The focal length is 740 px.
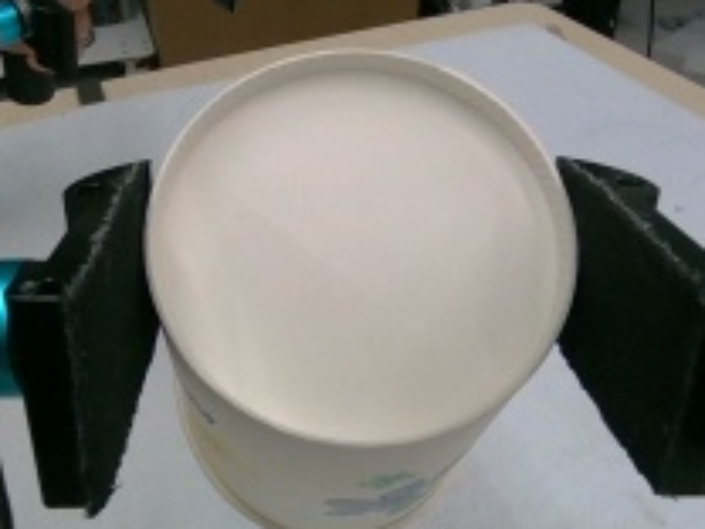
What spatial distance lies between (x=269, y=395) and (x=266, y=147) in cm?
3.4

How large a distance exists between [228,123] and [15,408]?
259 mm

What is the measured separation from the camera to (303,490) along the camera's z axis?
0.102 m

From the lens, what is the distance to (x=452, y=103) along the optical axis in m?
0.105

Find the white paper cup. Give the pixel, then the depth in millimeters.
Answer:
(347, 296), 94 millimeters

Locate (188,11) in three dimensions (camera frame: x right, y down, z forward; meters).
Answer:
(-0.411, -0.629, 1.797)

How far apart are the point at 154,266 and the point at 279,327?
0.057 feet

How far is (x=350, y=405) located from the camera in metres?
0.089

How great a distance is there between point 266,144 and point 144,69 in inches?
76.73

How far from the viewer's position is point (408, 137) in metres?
0.103

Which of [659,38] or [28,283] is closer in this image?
[28,283]

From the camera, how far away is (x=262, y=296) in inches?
3.67

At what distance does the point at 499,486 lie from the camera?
0.286m

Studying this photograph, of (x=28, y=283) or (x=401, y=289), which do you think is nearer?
(x=28, y=283)

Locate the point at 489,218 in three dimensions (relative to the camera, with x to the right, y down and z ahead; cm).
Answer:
(1.8, -0.6, 9.9)

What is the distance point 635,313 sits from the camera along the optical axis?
8.9 centimetres

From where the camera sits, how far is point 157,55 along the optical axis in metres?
1.898

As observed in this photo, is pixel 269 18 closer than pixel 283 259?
No
